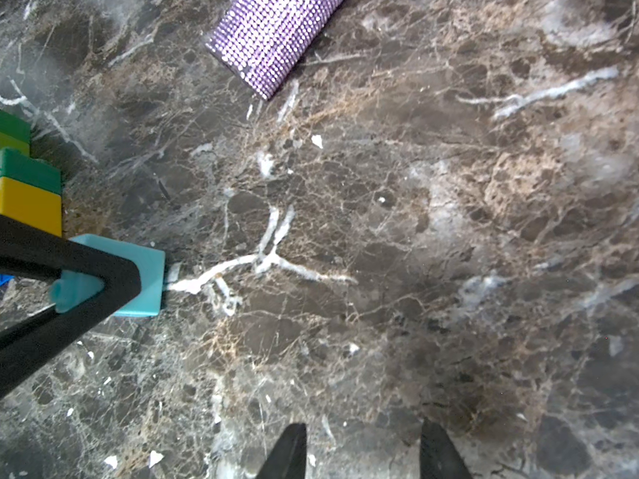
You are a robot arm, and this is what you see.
Along the gripper's pointing direction, the green brick at pixel (10, 164) lies ahead of the fingertips by 5.6 in.
The lateral move that lines the hand up with the green brick at pixel (10, 164) is 8.5 in to the left.
